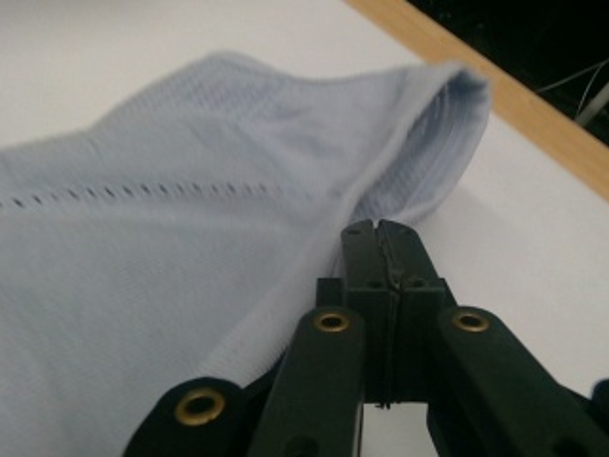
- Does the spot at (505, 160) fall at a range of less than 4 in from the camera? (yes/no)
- no
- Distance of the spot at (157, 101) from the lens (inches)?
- about 5.6 in
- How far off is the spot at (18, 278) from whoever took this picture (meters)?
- about 0.094 m
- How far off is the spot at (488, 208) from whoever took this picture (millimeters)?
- about 193 mm
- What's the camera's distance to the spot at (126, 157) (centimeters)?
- about 11.8 cm
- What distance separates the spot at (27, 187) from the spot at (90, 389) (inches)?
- about 2.1 in
